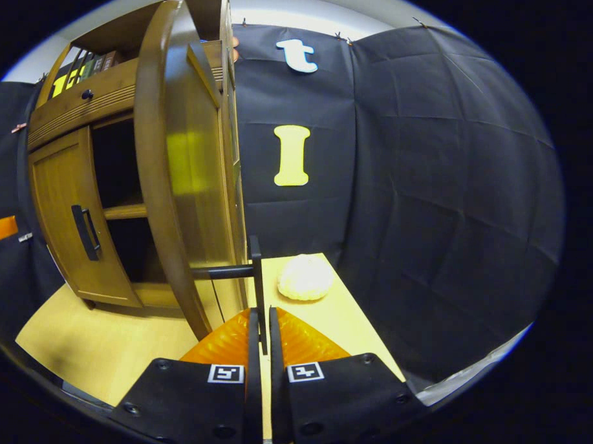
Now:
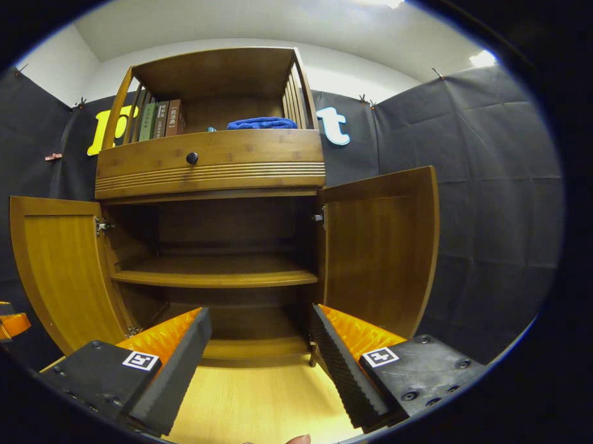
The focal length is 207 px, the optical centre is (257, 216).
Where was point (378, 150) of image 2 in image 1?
[354, 81]
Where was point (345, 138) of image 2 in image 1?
[311, 66]
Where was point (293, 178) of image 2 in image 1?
hidden
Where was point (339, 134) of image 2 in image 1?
[304, 62]
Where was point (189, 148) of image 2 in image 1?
[89, 86]
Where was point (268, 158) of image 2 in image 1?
hidden
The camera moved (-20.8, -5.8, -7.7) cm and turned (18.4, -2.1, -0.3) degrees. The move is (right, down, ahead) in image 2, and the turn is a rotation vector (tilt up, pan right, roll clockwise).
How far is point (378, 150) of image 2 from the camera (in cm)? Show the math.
Same point in image 1: (354, 81)
Lens distortion: too large to triangulate
Depth by eye ~ 115.2 cm
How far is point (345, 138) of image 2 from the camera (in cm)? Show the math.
Same point in image 1: (311, 66)
Lens distortion: too large to triangulate
Depth by eye ~ 109.4 cm
